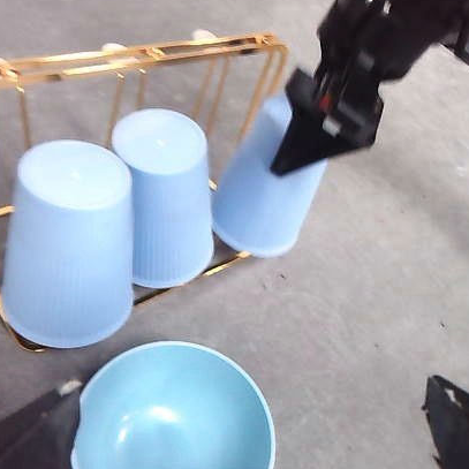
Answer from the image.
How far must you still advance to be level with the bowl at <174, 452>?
17.8 centimetres

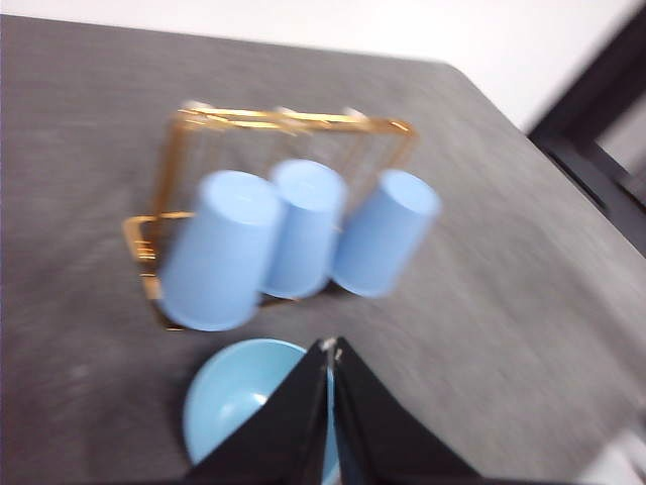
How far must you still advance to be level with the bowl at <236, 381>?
19.8 centimetres

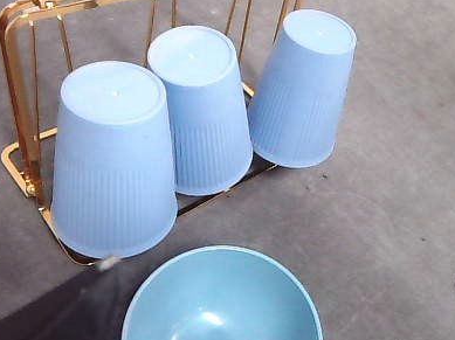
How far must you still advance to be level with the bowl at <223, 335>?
19.1 centimetres

